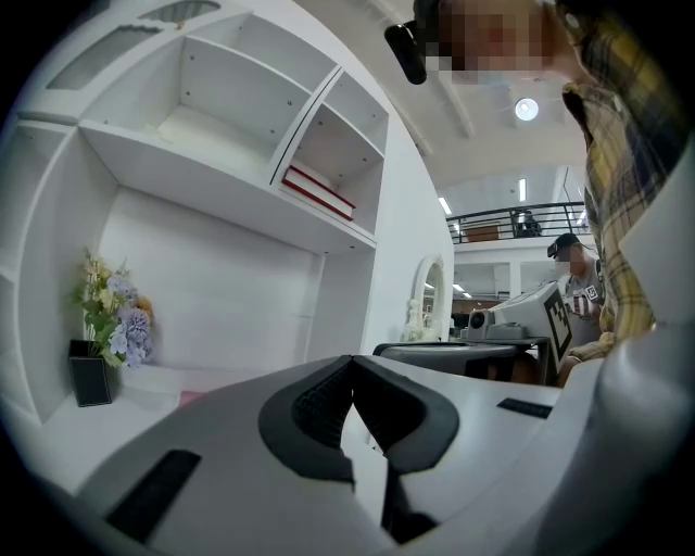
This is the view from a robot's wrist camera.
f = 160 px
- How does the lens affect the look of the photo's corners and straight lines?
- The wide fisheye-style lens leaves the corners dark and makes straight lines look curved.
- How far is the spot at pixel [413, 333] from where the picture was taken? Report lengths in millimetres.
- 860 millimetres
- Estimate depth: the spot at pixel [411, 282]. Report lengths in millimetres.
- 1061 millimetres
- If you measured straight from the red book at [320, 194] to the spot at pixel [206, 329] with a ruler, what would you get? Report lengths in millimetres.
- 445 millimetres
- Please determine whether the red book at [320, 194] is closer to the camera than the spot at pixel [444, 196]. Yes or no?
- yes
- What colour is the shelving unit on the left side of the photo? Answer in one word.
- White
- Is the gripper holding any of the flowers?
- No, the flowers stand in a dark vase away from the gripper.
